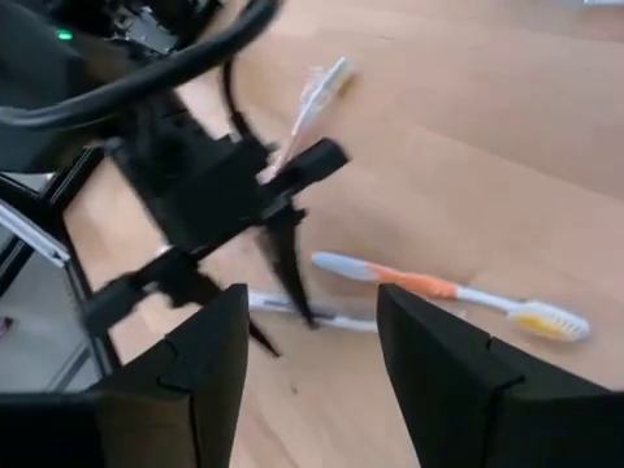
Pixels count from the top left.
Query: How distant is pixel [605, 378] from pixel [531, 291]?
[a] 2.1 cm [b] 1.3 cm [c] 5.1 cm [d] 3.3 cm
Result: [c] 5.1 cm
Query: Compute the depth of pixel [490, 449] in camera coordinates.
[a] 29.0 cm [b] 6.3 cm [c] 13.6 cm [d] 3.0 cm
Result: [b] 6.3 cm
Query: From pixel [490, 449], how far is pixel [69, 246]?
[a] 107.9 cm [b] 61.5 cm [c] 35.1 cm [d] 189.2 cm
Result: [b] 61.5 cm
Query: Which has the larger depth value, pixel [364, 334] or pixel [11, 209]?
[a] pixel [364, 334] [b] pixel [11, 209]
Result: [b] pixel [11, 209]
